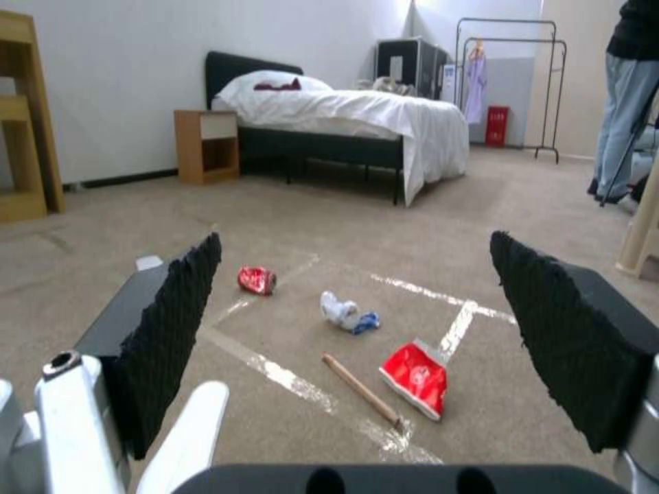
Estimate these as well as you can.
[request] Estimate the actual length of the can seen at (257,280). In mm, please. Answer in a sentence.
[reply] The longest measurement of the can seen at (257,280) is around 141 mm.
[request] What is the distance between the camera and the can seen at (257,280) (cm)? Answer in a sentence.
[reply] Looking through the camera, the can seen at (257,280) is about 118.0 cm away.
